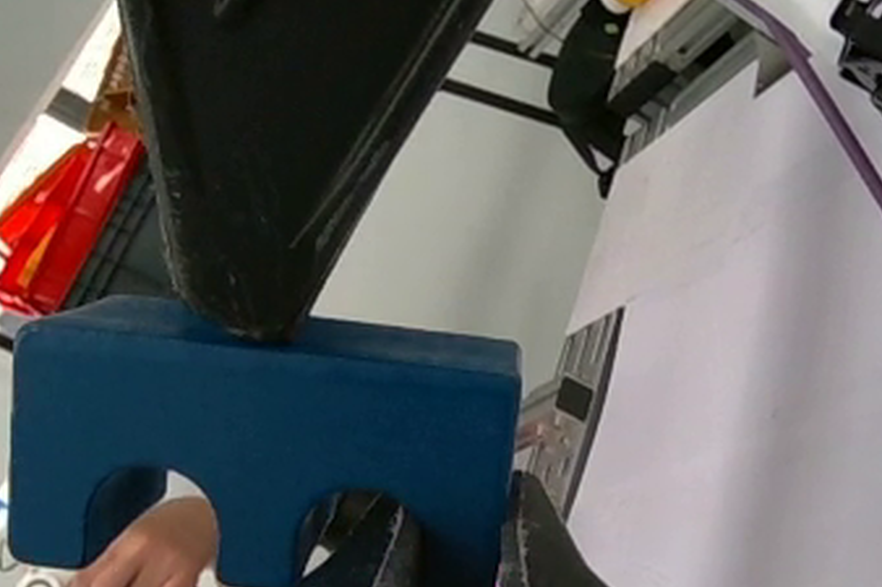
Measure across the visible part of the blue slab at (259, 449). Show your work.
Actual span ≈ 6.0 cm
Edge pixels: (14, 423), (510, 476)
Apparent span = √((510 - 14)² + (476 - 423)²) = 499 px
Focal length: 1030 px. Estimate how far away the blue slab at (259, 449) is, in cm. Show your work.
Distance = focal length · actual span / apparent span = 1030 · 6.0 / 499 = 12.4 cm
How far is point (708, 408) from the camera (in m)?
0.688
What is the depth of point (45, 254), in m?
2.263
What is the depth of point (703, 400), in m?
0.697
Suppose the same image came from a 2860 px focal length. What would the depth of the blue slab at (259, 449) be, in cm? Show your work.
Distance = focal length · actual span / apparent span = 2860 · 6.0 / 499 = 34.4 cm
